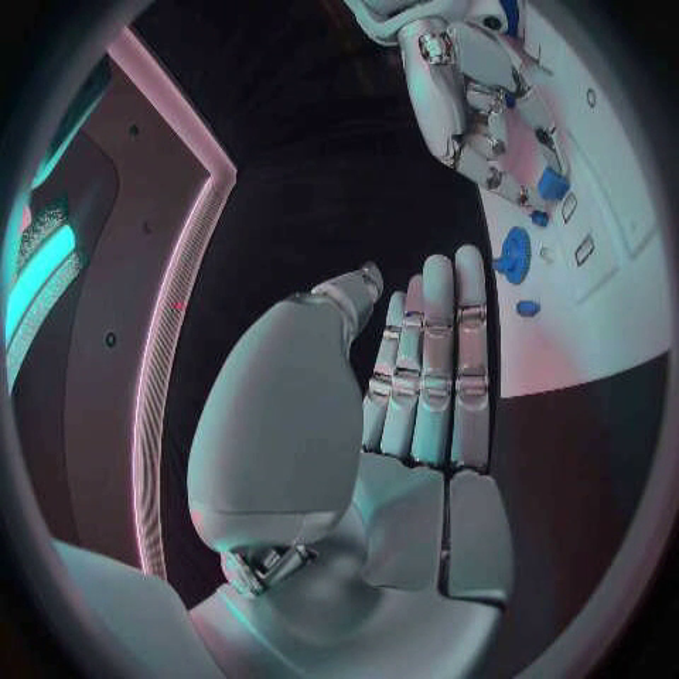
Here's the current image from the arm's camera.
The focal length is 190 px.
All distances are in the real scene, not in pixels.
Q1. Estimate the distance that separates the spot at pixel <173, 294> and the spot at pixel <495, 447>. Answer in a sentence.
A1. Going straight from the spot at pixel <173, 294> to the spot at pixel <495, 447> covers 133.5 centimetres.

Q2. What distance separates the spot at pixel <173, 294> from the camera? Answer in a sentence.
A2. Along the camera's viewing axis, the spot at pixel <173, 294> is 80.3 centimetres out.

Q3. Looking at this photo, is the spot at pixel <495, 447> farther from the camera than the spot at pixel <170, 344>?
A3. No

